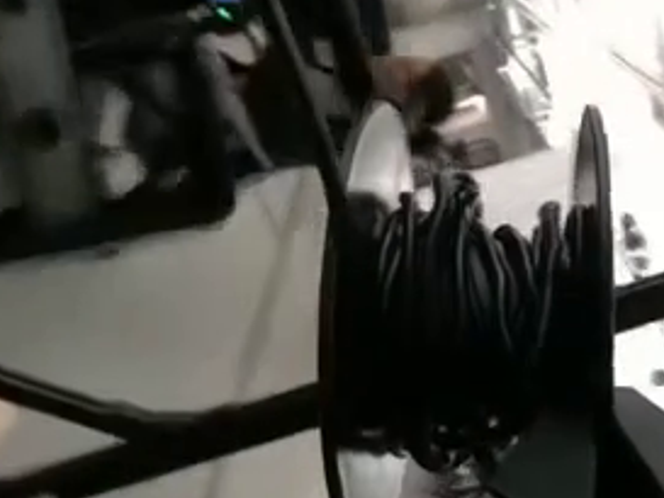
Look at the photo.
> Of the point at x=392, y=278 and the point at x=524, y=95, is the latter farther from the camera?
Yes.
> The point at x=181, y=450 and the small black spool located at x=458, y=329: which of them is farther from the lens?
point at x=181, y=450
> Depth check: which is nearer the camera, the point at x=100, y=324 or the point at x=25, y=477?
point at x=25, y=477
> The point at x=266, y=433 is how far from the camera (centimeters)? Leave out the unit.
75.6
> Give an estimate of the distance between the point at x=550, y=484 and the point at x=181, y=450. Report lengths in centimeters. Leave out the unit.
73.9
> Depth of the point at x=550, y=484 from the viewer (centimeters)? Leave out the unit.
7.0
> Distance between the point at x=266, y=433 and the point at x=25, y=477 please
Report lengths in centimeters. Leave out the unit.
23.3
